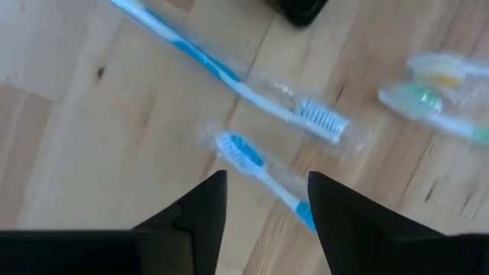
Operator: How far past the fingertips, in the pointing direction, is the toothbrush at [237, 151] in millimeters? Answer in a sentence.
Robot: The forward distance from the fingertips along the approach axis to the toothbrush at [237, 151] is 37 millimetres.
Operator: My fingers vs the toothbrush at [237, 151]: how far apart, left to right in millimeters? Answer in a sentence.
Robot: The left/right gap between the gripper fingers and the toothbrush at [237, 151] measures 15 millimetres left.
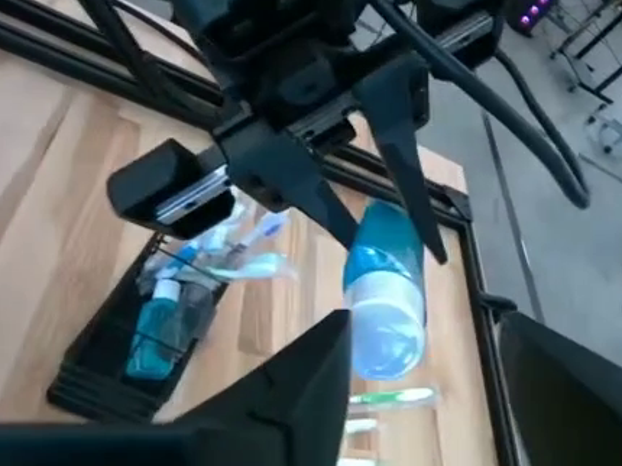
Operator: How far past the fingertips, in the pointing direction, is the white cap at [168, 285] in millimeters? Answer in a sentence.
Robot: The forward distance from the fingertips along the approach axis to the white cap at [168, 285] is 303 millimetres.
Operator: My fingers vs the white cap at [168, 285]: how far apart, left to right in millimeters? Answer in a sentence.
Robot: The left/right gap between the gripper fingers and the white cap at [168, 285] measures 211 millimetres left.
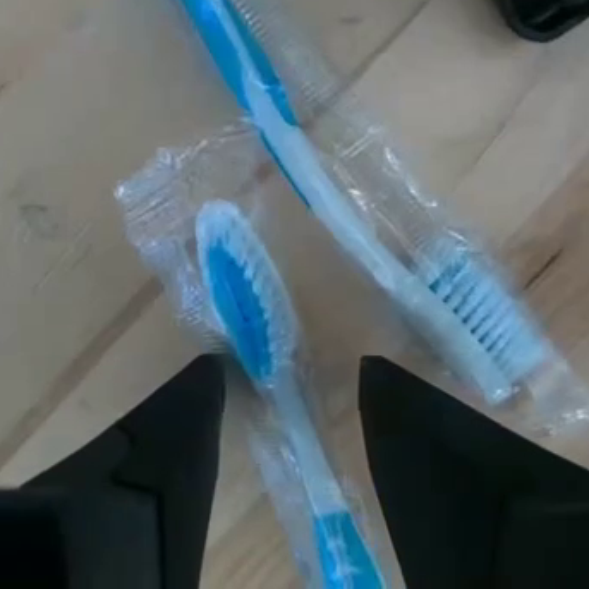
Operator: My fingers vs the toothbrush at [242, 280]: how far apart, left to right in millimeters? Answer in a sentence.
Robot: The left/right gap between the gripper fingers and the toothbrush at [242, 280] measures 9 millimetres left.
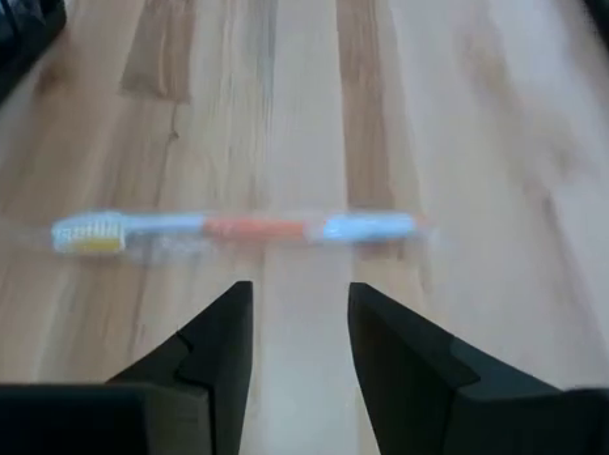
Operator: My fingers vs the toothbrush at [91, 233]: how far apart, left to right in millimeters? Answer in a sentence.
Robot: The left/right gap between the gripper fingers and the toothbrush measures 87 millimetres left.
